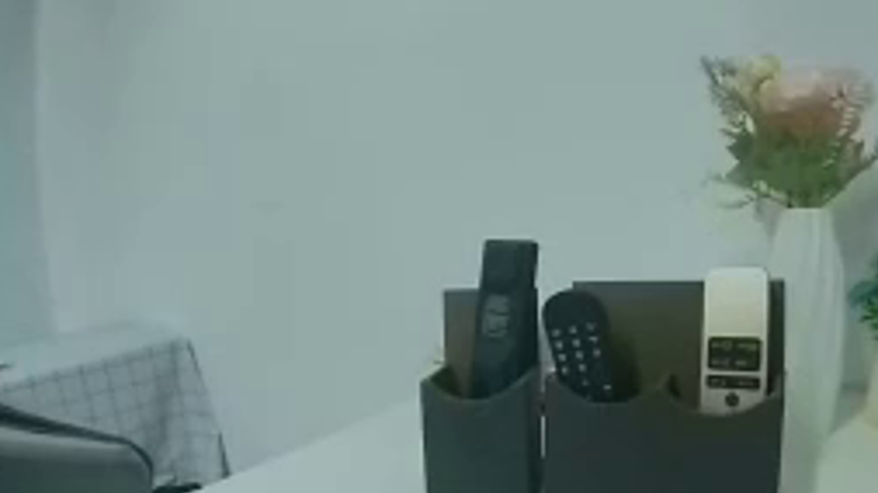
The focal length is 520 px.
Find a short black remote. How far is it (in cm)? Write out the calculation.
Location: (588, 345)
Opposite edges: (569, 289), (588, 398)
Span in pixels = √((588 - 569)² + (398 - 289)²) = 111 px
Actual span ≈ 7.7 cm
Depth = focal length × actual span / span in pixels = 520 × 7.7 / 111 = 36.1 cm
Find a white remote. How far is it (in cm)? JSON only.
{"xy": [733, 338], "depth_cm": 32.3}
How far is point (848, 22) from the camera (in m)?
0.496
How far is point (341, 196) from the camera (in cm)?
96.7
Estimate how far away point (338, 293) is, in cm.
101.1
